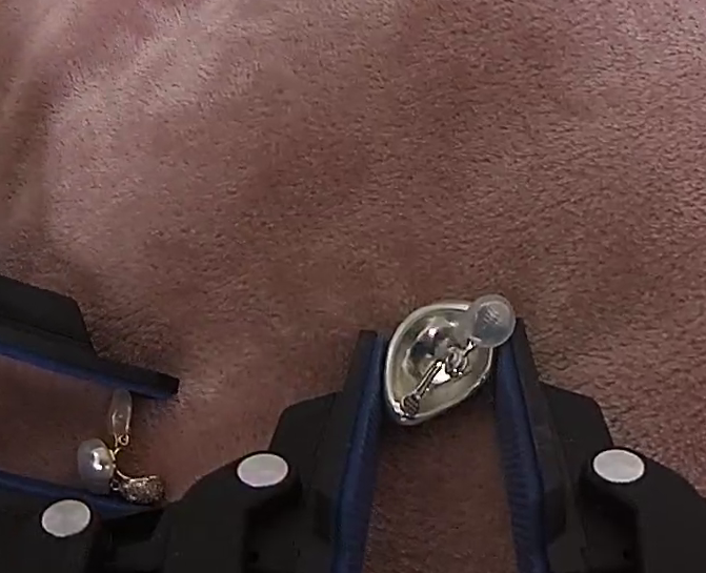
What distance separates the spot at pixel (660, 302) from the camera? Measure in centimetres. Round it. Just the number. 11
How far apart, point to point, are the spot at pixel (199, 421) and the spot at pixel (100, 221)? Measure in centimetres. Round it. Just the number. 5
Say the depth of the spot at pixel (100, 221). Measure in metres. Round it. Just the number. 0.14
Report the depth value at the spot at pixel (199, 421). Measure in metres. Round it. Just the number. 0.12
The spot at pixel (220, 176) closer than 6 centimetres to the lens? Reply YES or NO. NO
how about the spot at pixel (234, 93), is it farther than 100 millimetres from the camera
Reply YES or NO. YES
